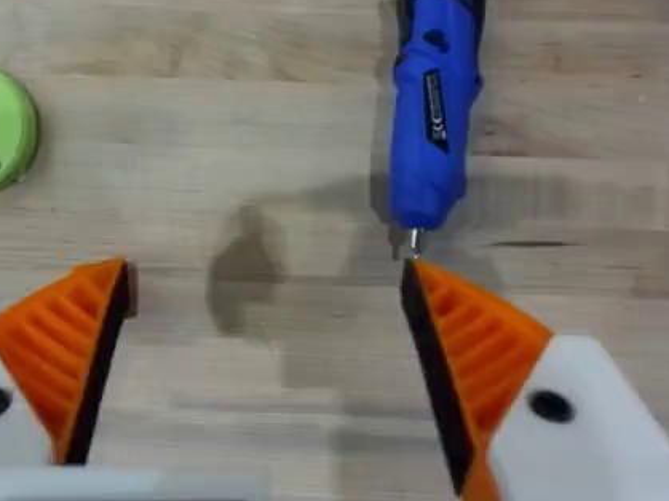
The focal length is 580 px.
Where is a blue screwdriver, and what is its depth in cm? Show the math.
Pixel: (441, 5)
Edges: (396, 107), (467, 110)
Size in pixels = sqrt((467 - 396)^2 + (110 - 107)^2) = 71 px
True size ≈ 4.3 cm
Depth = focal length * true size / size in pixels = 580 * 4.3 / 71 = 35.1 cm
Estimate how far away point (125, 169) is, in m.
0.405
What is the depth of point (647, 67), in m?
0.392
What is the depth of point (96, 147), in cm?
40.5
